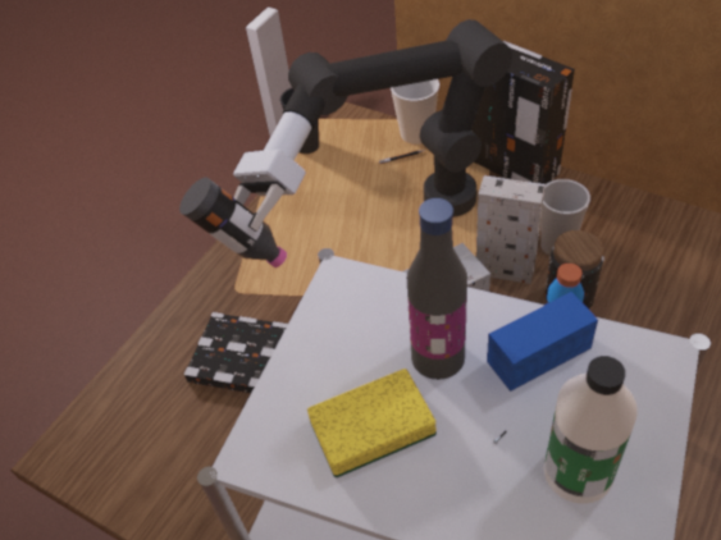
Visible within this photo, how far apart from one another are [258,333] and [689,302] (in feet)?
2.059

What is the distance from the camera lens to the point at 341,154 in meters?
1.409

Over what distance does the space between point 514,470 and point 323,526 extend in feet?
0.935

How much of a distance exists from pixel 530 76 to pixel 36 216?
1917 millimetres

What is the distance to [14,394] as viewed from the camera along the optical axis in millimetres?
2115

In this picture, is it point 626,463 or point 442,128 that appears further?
point 442,128

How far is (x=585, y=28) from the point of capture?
140.8cm

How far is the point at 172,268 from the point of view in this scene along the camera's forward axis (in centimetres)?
236.7

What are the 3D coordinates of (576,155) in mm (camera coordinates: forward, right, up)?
(1620, 448, 237)

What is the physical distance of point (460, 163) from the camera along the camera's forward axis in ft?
3.946

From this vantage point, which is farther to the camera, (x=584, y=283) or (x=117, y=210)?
(x=117, y=210)

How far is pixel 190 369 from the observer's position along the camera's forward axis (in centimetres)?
110.7

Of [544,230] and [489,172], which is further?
[489,172]

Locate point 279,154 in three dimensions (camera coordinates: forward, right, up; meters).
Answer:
(1.098, -0.113, 0.162)

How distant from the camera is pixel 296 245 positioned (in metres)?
1.273

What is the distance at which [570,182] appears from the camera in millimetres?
1164

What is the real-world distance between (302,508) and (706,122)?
3.491ft

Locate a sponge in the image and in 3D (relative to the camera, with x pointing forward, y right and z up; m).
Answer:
(372, 422), at (0.793, 0.012, -0.155)

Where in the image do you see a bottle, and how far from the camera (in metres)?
(437, 296), 0.744 metres

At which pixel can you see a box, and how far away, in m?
(509, 227), 1.102 m
